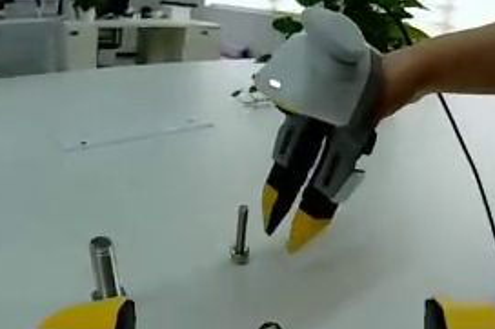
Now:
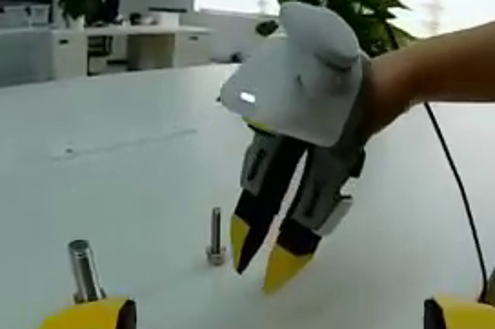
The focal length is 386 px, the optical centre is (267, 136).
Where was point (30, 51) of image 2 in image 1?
[39, 42]
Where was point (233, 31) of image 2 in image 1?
[244, 27]
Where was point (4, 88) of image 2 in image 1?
[15, 77]
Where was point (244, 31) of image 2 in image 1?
[255, 27]
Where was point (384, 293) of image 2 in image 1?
[408, 295]
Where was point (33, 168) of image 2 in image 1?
[46, 159]
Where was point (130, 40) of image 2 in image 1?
[140, 33]
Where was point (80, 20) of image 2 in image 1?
[91, 12]
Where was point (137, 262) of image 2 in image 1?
[156, 259]
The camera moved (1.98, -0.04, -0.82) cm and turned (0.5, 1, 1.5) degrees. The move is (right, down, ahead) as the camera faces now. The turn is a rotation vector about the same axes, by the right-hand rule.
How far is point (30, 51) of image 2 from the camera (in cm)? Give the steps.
Match in image 1: (39, 42)
Lens distortion: too large to triangulate
Estimated depth: about 98.7 cm
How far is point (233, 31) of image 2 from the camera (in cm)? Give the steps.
Match in image 1: (244, 27)
Lens distortion: small
With the camera's turn undone = (244, 27) rotated by (-0.5, -1, -1.5) degrees = (234, 31)
Disparity in x = 234 - 233 = 1 px, too small to triangulate
Estimated depth: about 385.1 cm
